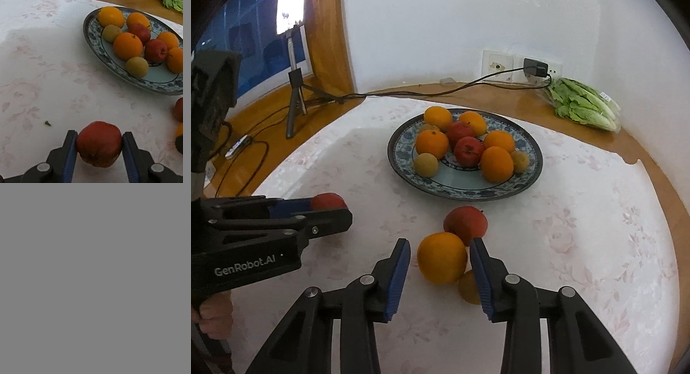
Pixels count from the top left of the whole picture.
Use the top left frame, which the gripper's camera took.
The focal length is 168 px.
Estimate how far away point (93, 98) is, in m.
0.162
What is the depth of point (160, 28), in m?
0.263
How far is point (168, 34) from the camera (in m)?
0.213
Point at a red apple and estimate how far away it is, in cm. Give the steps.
Pixel: (99, 144)
Opposite edges: (77, 136), (120, 151)
Apparent size = √((120 - 77)² + (151 - 136)²) = 46 px
Real size ≈ 3.0 cm
Depth = focal length × real size / apparent size = 168 × 3.0 / 46 = 11.0 cm
